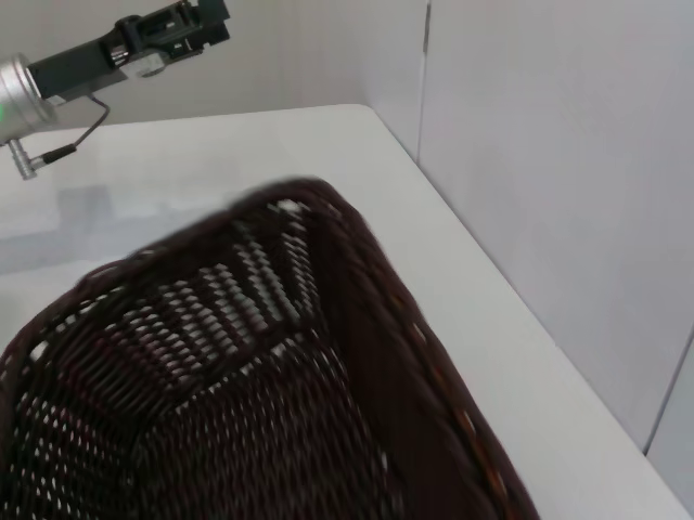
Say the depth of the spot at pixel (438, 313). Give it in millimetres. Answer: It's 529 mm away.
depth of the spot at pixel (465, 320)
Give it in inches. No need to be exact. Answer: I'd say 20 in.
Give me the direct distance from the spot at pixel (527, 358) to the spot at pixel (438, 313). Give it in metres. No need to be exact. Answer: Best guess: 0.08 m.
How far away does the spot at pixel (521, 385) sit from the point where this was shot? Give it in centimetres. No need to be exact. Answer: It's 46 cm away.
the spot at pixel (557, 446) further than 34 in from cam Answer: no
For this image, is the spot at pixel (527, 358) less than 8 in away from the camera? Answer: no
